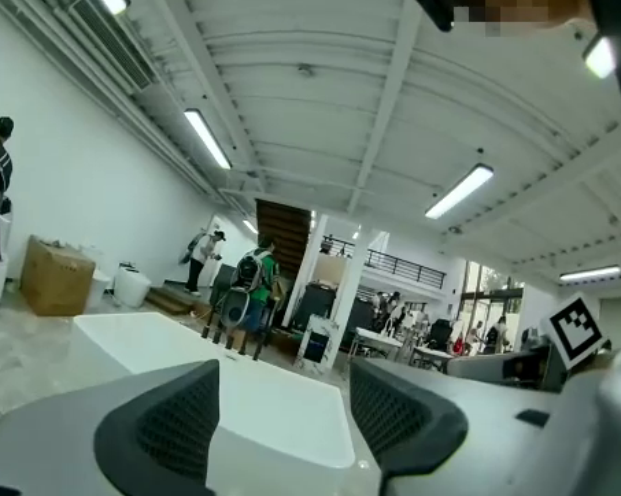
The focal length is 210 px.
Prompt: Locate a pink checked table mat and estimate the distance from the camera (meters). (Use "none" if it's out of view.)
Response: none

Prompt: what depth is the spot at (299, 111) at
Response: It's 2.08m away.

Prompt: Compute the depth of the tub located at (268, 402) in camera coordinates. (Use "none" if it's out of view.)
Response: 0.83m, roughly.

